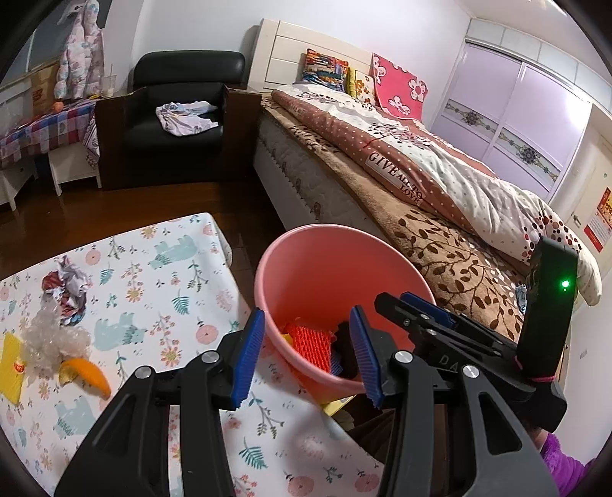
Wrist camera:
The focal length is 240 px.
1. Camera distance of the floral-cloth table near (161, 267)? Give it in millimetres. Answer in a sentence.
It's about 239 millimeters away.
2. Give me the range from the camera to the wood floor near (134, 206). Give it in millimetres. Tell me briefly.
Around 947 millimeters.
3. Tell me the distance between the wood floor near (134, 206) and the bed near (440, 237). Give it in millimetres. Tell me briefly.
About 1281 millimeters.
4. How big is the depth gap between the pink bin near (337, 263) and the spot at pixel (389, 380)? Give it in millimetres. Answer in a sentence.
I'd say 283 millimeters.
